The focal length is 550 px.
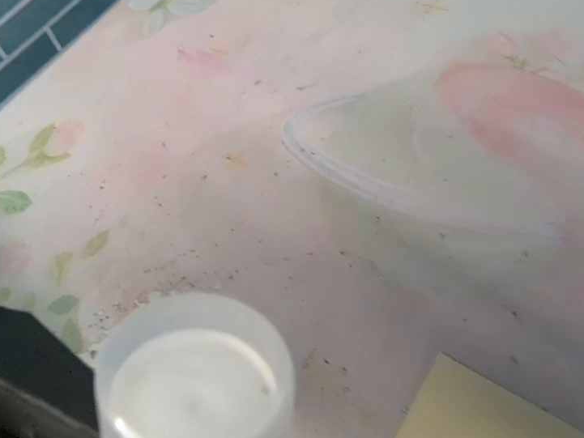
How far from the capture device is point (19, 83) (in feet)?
2.06

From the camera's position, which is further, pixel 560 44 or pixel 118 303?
pixel 560 44

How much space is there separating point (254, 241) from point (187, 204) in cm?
7.0

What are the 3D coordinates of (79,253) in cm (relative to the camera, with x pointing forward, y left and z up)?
(44.2, 18.1, -2.8)

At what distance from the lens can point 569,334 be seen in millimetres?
351

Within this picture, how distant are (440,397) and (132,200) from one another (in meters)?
0.27

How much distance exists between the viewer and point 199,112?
19.65 inches

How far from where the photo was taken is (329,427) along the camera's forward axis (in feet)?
1.13

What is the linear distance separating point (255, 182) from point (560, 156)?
21.2 cm

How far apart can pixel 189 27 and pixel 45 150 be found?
0.20m

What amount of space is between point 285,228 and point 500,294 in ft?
0.47

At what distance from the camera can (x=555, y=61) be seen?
1.482ft

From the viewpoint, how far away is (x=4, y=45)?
23.14 inches

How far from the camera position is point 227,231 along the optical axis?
16.78 inches

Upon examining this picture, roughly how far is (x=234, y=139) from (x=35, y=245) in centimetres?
19.7

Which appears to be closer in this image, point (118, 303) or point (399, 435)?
point (399, 435)

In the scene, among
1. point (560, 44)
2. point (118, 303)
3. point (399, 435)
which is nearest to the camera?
point (399, 435)

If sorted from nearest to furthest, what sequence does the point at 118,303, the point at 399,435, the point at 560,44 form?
the point at 399,435 < the point at 118,303 < the point at 560,44

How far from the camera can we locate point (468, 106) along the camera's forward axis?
44.6 cm

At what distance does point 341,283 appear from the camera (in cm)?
38.9

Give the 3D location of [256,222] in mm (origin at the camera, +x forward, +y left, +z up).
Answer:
(427, 31, -2)

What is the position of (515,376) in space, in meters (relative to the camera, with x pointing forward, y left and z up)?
(0.345, -0.119, -0.080)
